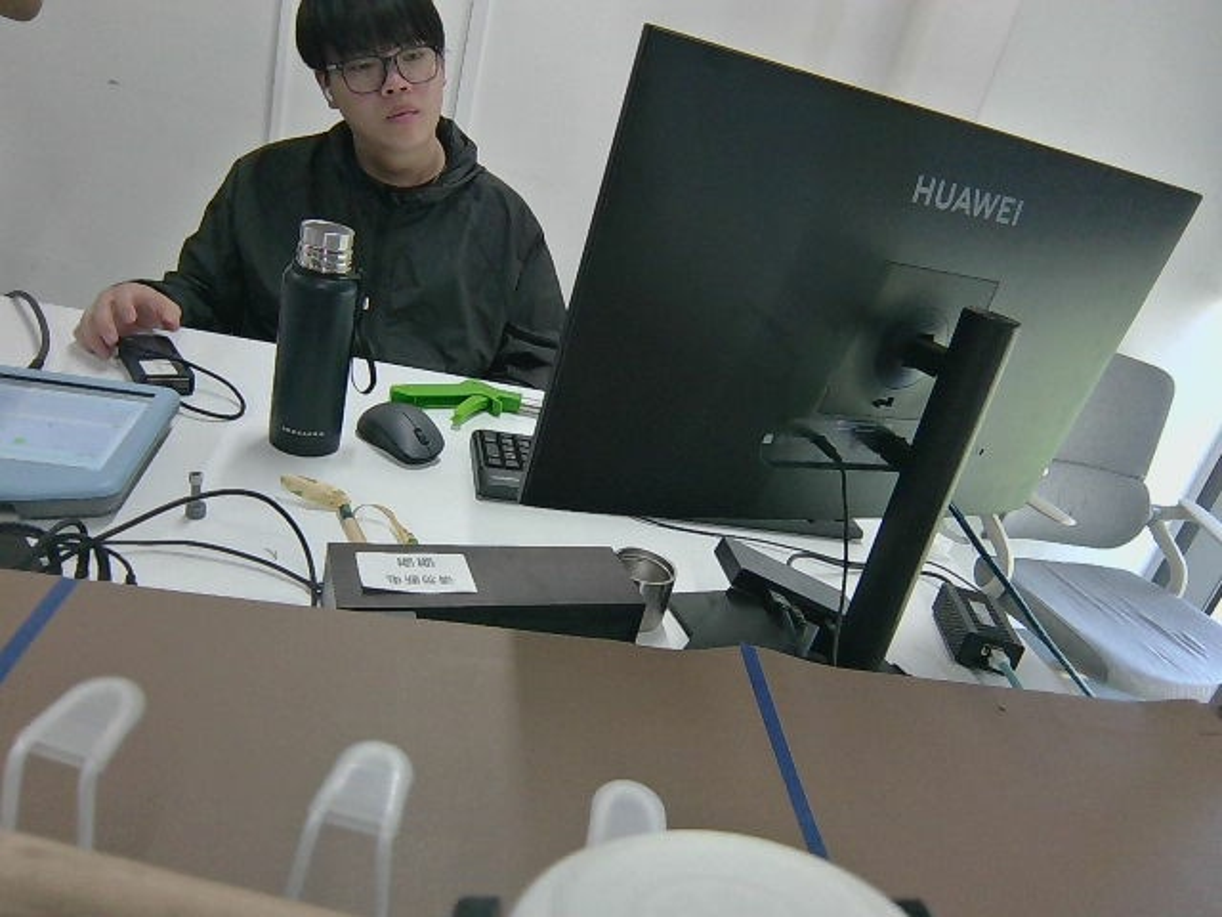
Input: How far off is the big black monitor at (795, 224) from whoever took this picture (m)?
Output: 0.569m
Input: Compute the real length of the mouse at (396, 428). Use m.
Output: 0.093m
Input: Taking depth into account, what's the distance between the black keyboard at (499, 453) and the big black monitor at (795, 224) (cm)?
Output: 47.7cm
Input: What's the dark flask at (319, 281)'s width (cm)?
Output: 7.0cm
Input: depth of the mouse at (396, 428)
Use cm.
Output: 93.5cm
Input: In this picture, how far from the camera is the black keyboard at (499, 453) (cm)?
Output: 95.5cm
